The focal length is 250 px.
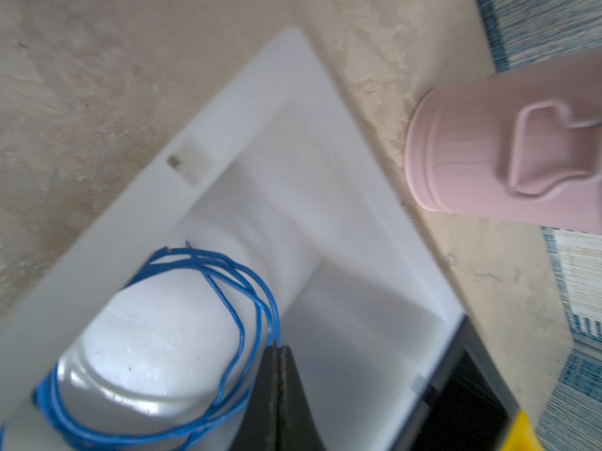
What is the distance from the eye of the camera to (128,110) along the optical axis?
0.327 ft

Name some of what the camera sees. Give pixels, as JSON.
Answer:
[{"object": "thin bright blue cable", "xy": [205, 266]}, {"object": "white bin", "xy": [283, 129]}]

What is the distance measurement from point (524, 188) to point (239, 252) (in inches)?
6.07

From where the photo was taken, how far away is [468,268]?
0.280 metres

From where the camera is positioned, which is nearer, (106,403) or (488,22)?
(106,403)

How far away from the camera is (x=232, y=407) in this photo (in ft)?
0.484

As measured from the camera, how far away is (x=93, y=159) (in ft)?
0.316

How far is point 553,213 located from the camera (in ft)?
0.478

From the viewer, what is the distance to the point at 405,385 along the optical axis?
10.3 cm

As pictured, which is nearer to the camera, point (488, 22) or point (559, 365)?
point (488, 22)

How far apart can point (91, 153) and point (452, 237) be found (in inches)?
11.00

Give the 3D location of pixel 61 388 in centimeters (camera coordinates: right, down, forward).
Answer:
(-10.6, 6.7, 10.4)

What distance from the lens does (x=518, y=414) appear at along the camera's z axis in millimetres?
171

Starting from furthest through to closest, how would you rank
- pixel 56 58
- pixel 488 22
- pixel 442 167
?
pixel 488 22 → pixel 442 167 → pixel 56 58

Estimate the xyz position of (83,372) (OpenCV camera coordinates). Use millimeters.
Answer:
(-99, 62, 107)

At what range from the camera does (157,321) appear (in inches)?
4.75

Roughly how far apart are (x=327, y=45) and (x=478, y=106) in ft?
0.307

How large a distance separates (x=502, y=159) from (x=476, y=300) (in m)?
0.210
